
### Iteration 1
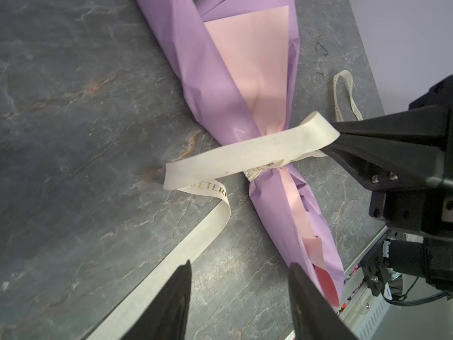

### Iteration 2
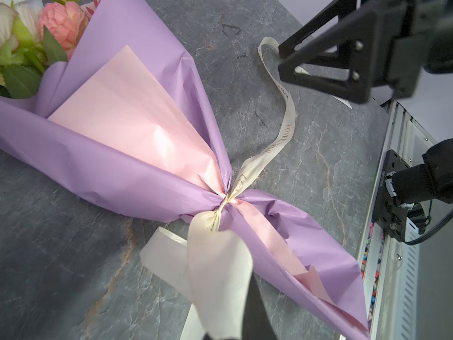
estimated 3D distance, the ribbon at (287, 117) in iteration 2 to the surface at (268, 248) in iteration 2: 24.3 centimeters
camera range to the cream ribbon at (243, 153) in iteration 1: 13.8 centimeters
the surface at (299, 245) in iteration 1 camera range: 20.7 centimeters
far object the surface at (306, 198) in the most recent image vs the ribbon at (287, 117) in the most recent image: The ribbon at (287, 117) in the most recent image
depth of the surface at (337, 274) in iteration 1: 23.4 centimeters
